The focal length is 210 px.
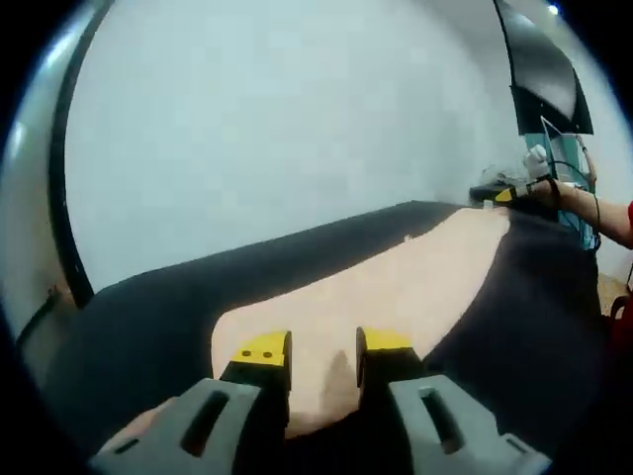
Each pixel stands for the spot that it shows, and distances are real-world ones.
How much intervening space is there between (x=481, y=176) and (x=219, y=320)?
1.733 metres

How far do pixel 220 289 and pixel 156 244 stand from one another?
28.2 centimetres

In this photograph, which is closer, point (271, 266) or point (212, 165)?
point (271, 266)

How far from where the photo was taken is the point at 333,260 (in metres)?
0.352

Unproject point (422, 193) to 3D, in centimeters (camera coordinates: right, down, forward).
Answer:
(45.6, -20.3, 85.1)

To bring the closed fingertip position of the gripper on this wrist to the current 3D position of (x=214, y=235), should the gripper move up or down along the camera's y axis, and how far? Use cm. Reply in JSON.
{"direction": "up", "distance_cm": 6.0}

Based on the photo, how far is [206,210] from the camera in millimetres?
456

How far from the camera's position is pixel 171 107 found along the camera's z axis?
339 mm

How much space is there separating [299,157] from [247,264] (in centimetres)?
32.7

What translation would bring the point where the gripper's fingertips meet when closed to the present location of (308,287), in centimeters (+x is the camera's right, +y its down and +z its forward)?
(-1.5, 1.4, 14.9)

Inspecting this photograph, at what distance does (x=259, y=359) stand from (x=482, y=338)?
0.177 meters

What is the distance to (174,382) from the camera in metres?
0.119

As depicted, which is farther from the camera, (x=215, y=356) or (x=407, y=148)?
(x=407, y=148)

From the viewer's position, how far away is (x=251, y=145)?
47.5 centimetres

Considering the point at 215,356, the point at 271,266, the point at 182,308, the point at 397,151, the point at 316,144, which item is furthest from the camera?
the point at 397,151

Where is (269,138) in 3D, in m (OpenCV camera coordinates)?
(-0.136, -0.263, 0.492)

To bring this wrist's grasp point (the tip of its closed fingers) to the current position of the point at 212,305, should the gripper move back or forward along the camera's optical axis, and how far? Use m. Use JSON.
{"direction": "forward", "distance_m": 0.126}

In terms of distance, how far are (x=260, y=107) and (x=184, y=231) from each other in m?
0.372

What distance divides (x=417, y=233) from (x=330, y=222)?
28.6 cm

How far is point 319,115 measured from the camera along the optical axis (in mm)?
544

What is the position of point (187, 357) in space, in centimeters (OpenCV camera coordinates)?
(-13.5, 12.0, 15.3)

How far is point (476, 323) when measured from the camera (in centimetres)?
14.7

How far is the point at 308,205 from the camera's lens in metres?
0.592

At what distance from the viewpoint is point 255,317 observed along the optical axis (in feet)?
0.720

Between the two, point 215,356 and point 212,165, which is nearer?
point 215,356

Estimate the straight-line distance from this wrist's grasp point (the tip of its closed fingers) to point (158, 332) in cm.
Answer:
22.6

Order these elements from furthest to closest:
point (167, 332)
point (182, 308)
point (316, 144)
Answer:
point (316, 144) > point (182, 308) > point (167, 332)
